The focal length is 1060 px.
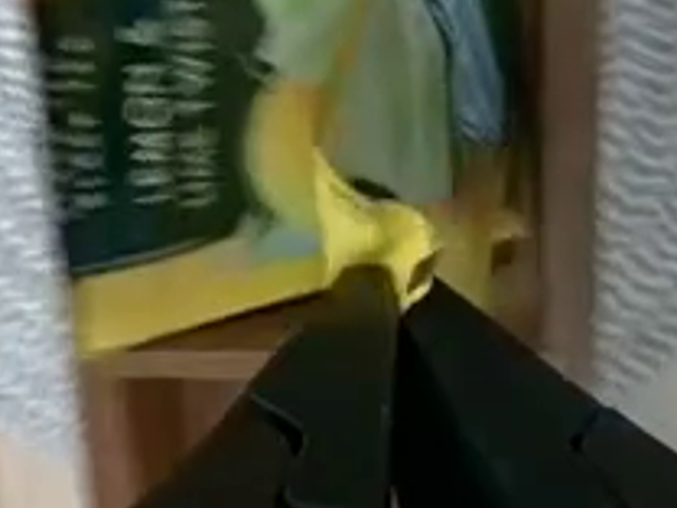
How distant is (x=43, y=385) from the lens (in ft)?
0.723

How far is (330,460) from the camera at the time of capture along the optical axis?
68 millimetres

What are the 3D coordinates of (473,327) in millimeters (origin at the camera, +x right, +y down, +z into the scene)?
(11, 6, 91)

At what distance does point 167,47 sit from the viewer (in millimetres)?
135

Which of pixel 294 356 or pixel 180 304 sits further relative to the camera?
pixel 180 304

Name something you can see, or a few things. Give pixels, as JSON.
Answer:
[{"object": "yellow-green tea sachet", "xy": [369, 37]}]

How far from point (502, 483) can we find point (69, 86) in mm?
88

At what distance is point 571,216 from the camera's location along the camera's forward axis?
0.148 metres

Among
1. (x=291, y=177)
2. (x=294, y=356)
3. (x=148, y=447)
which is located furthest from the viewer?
(x=148, y=447)

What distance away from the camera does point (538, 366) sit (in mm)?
84

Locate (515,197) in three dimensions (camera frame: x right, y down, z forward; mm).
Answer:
(25, -8, 149)

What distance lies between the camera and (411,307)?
0.319 ft

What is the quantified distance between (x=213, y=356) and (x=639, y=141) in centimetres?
9.1

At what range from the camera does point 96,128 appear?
137 millimetres

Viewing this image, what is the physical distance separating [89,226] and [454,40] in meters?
0.054

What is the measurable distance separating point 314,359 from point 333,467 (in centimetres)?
1.7

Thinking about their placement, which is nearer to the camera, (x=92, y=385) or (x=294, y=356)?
(x=294, y=356)

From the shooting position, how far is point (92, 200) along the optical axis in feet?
0.456
